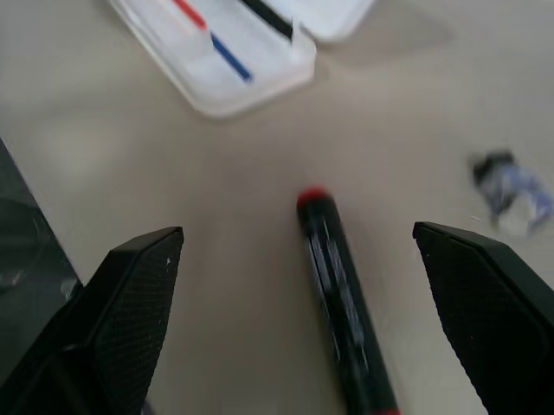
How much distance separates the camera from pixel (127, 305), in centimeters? 6.5 centimeters.
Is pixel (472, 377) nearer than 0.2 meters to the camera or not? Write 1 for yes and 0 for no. 1
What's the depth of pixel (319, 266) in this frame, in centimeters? 16.1 centimeters.
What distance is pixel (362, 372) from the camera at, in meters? 0.139 meters.
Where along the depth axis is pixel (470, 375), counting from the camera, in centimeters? 7.3 centimeters.
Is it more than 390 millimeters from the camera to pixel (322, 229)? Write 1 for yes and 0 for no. 0
